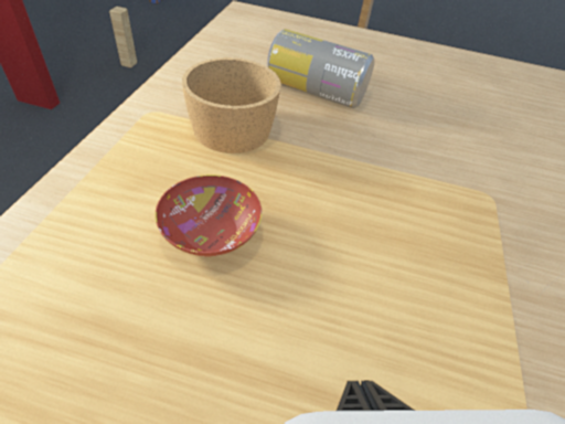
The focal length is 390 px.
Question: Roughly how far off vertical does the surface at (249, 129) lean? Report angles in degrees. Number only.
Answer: 7

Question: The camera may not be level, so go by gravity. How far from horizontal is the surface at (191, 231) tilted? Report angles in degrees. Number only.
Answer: 0

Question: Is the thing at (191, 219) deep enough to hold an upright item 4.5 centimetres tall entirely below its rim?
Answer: No

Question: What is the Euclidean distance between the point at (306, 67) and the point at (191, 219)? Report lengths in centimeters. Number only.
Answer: 24.1

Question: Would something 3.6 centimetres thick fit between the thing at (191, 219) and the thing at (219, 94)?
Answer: Yes

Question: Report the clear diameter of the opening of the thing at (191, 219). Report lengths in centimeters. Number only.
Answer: 8.4

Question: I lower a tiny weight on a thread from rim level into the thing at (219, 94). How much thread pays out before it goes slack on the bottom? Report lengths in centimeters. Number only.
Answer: 5.7

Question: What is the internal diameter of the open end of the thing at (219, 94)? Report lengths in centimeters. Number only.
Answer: 9.1

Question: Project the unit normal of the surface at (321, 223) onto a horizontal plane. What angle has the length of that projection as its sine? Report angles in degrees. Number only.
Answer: 0

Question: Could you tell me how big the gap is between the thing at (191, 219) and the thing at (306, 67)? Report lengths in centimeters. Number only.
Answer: 19.4

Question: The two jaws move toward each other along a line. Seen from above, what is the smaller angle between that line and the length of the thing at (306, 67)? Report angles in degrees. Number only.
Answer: 26

